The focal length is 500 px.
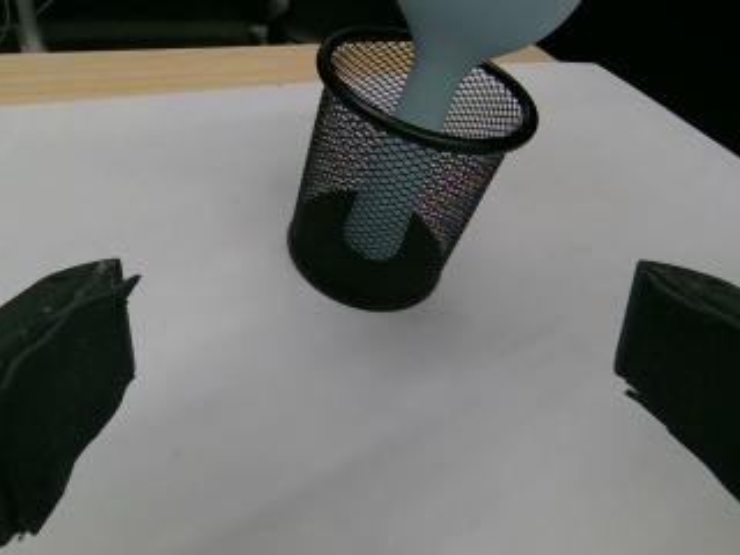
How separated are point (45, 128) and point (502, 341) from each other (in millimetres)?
272

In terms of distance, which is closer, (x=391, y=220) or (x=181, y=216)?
(x=391, y=220)

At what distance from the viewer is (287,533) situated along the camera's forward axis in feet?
0.551

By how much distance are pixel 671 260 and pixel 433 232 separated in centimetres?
21.9

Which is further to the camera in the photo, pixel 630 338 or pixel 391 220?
pixel 391 220

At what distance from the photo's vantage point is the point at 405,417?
0.210 metres

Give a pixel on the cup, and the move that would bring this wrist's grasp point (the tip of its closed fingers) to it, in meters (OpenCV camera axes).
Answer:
(408, 197), offset (0.011, -0.033, 0.082)

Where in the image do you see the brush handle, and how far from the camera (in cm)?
(431, 105), 20.5 cm

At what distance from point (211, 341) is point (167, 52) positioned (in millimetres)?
293

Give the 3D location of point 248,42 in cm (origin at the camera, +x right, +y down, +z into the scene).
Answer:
(-43.3, -83.3, 175.4)

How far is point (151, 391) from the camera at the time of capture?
18.6cm

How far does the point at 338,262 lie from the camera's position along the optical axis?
0.747 ft

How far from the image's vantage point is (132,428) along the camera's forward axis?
0.575ft

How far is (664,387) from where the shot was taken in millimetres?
83

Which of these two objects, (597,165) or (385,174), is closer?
(385,174)

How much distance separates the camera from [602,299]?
297 millimetres

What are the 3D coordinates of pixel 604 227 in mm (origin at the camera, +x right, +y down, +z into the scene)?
(158, -34, 349)

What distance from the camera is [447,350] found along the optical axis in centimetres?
24.0

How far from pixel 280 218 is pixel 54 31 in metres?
1.685
